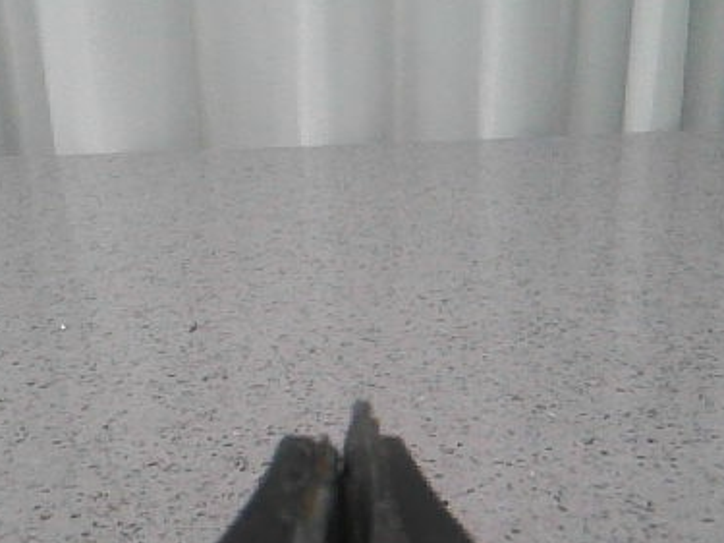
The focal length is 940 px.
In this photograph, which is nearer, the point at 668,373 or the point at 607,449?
the point at 607,449

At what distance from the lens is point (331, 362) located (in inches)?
14.27

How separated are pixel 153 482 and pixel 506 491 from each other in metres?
0.11

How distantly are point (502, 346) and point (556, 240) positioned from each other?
133 mm

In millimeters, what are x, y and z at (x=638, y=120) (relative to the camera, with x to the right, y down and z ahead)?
(206, -112, 714)

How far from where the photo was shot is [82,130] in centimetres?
69.6

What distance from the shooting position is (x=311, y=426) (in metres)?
0.32

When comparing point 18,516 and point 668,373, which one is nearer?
point 18,516

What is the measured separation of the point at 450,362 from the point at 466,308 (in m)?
0.05

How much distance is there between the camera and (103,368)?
366 mm

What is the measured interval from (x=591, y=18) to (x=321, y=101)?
0.20 metres

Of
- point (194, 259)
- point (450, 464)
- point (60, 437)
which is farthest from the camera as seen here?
point (194, 259)

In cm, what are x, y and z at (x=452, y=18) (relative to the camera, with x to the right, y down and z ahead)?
(6.5, -18.1, 68.3)

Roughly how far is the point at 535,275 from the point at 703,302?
7.4cm

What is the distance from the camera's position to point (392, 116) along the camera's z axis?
707 mm

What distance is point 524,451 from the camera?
300 millimetres

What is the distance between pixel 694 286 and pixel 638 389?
0.351 ft

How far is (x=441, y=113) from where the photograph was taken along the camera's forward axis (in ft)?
2.33

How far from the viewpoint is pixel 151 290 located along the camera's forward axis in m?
0.44

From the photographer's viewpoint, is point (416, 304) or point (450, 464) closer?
point (450, 464)

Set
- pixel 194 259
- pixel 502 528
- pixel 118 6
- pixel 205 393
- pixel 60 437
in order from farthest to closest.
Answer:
pixel 118 6, pixel 194 259, pixel 205 393, pixel 60 437, pixel 502 528

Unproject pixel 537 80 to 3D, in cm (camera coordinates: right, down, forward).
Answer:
(12.8, -13.9, 69.7)

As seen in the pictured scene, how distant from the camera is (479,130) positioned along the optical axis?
0.71m
